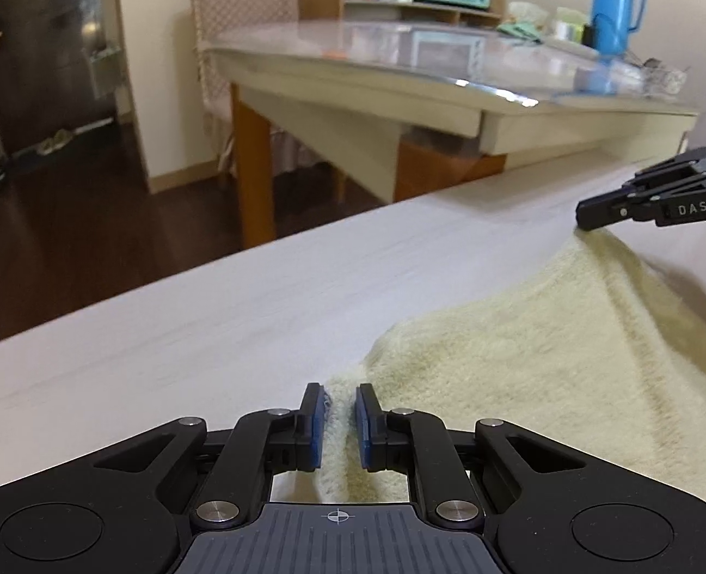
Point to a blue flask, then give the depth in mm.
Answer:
[614,3], 727 mm

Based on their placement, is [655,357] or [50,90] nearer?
[655,357]

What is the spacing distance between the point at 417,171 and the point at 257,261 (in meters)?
0.21

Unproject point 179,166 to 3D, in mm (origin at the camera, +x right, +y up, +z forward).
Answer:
(-766, 541, 1644)

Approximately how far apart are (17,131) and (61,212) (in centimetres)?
142.9

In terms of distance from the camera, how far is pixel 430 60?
0.39m

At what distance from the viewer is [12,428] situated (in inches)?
5.82

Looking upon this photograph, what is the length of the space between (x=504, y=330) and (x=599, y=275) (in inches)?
4.27

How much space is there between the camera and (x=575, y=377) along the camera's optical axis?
7.45 inches

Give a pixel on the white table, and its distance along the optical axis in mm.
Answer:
(172, 316), 220 mm

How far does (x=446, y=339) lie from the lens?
8.05 inches

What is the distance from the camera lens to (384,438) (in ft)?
0.33

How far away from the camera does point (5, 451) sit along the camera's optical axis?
137 millimetres

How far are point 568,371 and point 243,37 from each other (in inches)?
24.78

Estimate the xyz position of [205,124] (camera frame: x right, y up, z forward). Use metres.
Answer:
(-0.552, 0.616, 1.386)

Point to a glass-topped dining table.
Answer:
(390, 52)

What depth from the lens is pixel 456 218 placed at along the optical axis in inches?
12.26

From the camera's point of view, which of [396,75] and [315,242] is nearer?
[315,242]

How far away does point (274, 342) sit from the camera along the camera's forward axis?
0.684 ft

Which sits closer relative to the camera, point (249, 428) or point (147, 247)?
point (249, 428)
